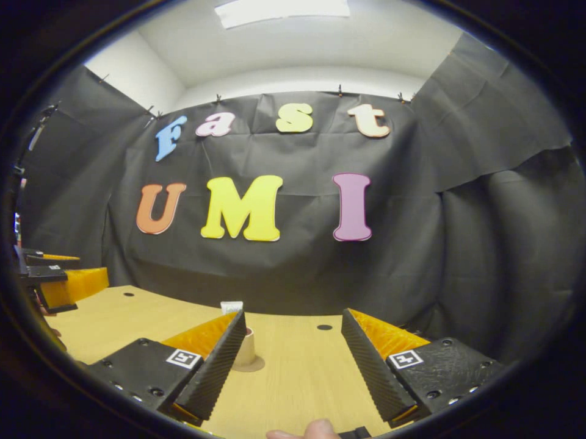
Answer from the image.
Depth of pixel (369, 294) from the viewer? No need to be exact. It's 691 millimeters away.
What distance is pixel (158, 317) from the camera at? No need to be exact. 500 millimeters.
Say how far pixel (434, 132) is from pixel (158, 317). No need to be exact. About 1547 millimeters, straight-line.
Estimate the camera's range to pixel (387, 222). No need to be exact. The camera is 729 millimeters from pixel (387, 222).
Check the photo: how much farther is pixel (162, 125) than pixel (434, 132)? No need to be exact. It's 387 millimeters deeper.
